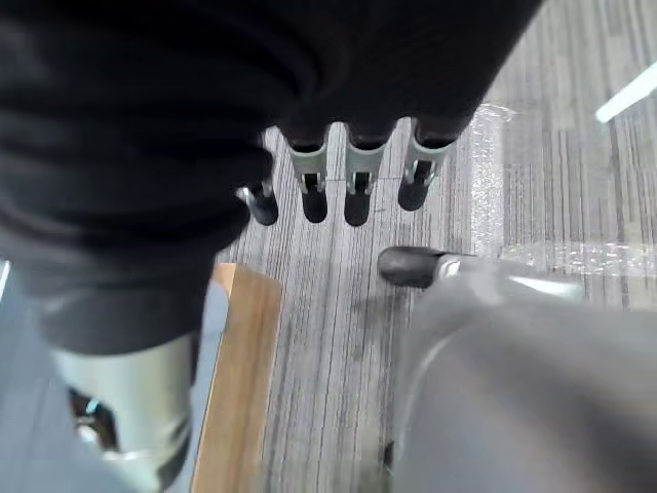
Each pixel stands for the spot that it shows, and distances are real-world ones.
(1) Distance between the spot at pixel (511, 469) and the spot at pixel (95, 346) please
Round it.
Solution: 7 in.
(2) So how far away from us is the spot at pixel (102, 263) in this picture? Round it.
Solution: 3 in.
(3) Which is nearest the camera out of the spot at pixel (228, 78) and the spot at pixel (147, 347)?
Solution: The spot at pixel (228, 78).
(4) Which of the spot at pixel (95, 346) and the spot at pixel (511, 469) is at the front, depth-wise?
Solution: The spot at pixel (95, 346).
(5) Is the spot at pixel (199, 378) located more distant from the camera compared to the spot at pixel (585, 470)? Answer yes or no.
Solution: Yes.
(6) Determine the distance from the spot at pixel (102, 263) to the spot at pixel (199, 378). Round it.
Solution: 16 in.
